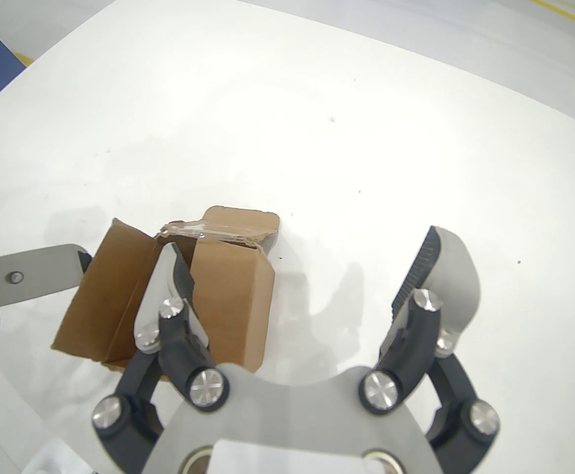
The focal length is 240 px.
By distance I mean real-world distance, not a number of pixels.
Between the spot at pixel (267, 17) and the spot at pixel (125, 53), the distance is 23.9 centimetres.
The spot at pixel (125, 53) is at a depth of 34.8 centimetres.
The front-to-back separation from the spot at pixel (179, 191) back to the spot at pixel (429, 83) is 4.9 centimetres.
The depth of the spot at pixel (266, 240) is 23.5 centimetres.
